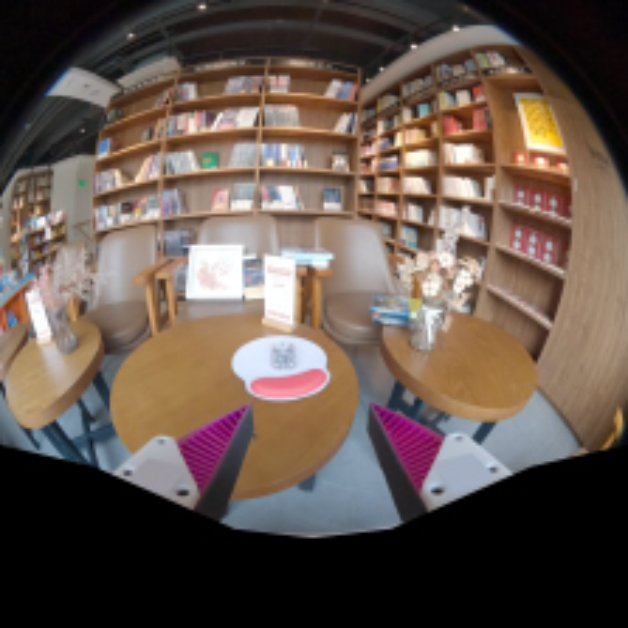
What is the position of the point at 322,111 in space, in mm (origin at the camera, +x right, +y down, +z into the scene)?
(89, -2068, 1863)

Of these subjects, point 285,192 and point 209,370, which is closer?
point 209,370

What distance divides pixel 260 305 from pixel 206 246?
1.451 ft

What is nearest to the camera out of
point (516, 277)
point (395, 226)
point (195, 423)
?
point (195, 423)

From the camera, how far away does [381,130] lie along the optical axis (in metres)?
3.034

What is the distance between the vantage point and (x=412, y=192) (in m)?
2.707

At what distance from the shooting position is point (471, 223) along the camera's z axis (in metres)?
1.911

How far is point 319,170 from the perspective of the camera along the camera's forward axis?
1900 millimetres

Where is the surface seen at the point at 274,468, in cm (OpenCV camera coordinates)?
(-6.3, 24.9, 33.7)

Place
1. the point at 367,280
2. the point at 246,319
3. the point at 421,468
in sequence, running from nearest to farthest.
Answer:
the point at 421,468
the point at 246,319
the point at 367,280

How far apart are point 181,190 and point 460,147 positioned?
9.095ft

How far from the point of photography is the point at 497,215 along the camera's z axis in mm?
1488

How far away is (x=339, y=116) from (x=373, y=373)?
244.1 cm

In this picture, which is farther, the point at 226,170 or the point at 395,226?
the point at 395,226

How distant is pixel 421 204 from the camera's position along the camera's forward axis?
2.842 meters

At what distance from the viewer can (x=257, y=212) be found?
1.975 m

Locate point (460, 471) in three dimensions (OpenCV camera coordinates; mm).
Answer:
(58, 62, 68)

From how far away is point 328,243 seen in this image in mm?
1353

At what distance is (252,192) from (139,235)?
109.9cm

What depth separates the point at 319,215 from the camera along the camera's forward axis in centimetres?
235.6

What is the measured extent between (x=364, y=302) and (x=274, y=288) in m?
0.661

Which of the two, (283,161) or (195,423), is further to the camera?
(283,161)

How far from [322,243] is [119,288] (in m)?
1.228
